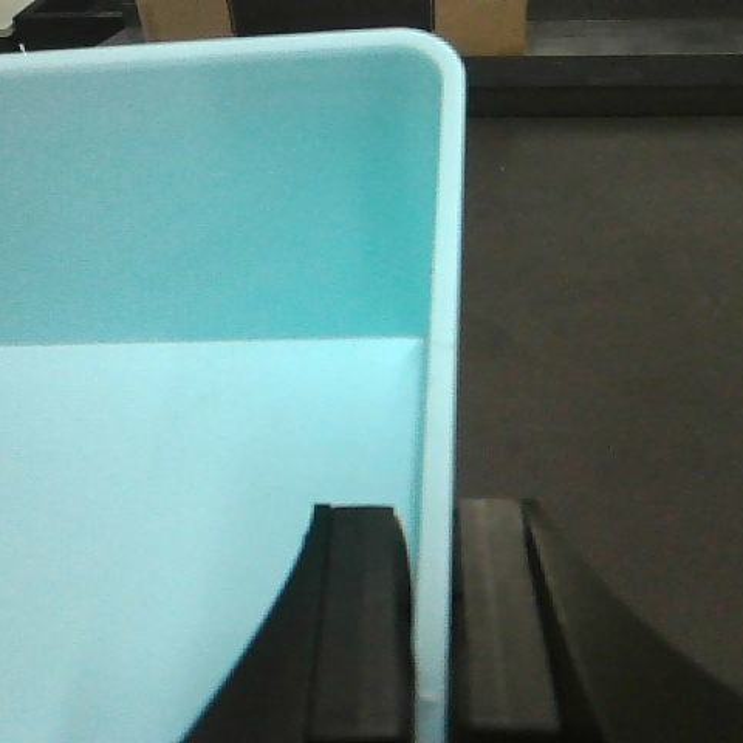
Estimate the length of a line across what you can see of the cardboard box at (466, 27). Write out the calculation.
Real span ≈ 10.6 cm
Edge pixels: (435, 27), (525, 27)
Span in pixels = 525 - 435 = 90 px
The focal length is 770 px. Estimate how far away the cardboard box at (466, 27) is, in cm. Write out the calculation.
Depth = focal length × real span / span in pixels = 770 × 10.6 / 90 = 90.7 cm
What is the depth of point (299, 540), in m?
0.227
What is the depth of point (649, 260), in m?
0.735
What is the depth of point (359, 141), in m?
0.196
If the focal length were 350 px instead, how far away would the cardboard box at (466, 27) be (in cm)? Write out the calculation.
Depth = focal length × real span / span in pixels = 350 × 10.6 / 90 = 41.2 cm
